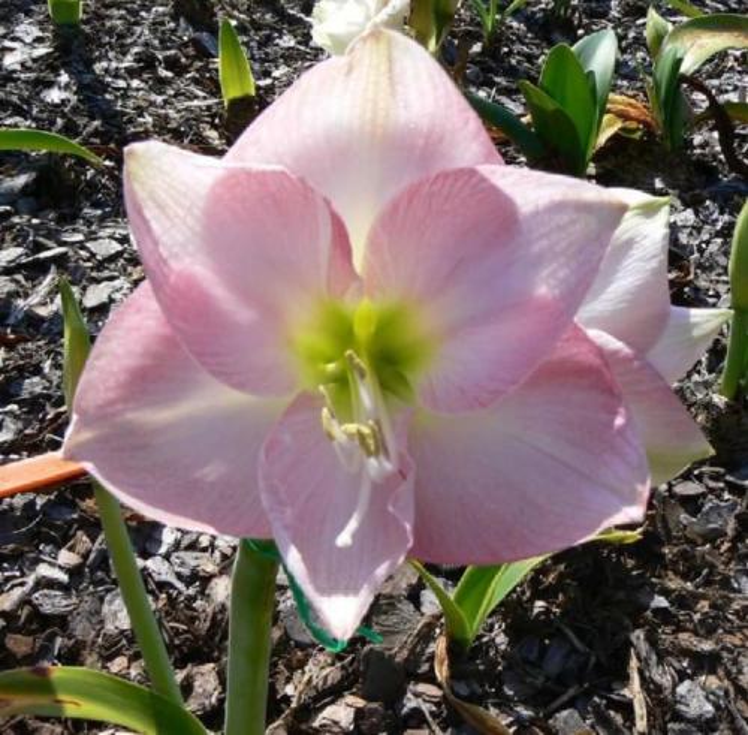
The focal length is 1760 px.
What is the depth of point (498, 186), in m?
0.45
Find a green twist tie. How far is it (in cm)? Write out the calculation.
Pixel: (305, 605)
Edge pixels: (249, 539), (347, 644)
Size in pixels = sqrt((347 - 249)^2 + (644 - 539)^2) = 144 px
Real size: about 4.2 cm
Depth = focal length * real size / size in pixels = 1760 * 4.2 / 144 = 51.3 cm
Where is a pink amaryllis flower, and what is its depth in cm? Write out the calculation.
Pixel: (370, 340)
Edge pixels: (136, 291), (679, 412)
Size in pixels = sqrt((679 - 136)^2 + (412 - 291)^2) = 556 px
Real size: about 14.7 cm
Depth = focal length * real size / size in pixels = 1760 * 14.7 / 556 = 46.5 cm
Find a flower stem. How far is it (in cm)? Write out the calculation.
Pixel: (135, 598)
Edge pixels: (96, 484), (171, 699)
Size in pixels = sqrt((171 - 96)^2 + (699 - 484)^2) = 228 px
Real size: about 8.1 cm
Depth = focal length * real size / size in pixels = 1760 * 8.1 / 228 = 62.5 cm
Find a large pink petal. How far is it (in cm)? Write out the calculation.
Pixel: (368, 126)
Edge pixels: (228, 156), (470, 111)
Size in pixels = sqrt((470 - 228)^2 + (156 - 111)^2) = 246 px
Real size: about 6.5 cm
Depth = focal length * real size / size in pixels = 1760 * 6.5 / 246 = 46.5 cm
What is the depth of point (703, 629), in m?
0.85
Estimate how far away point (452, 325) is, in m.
0.48
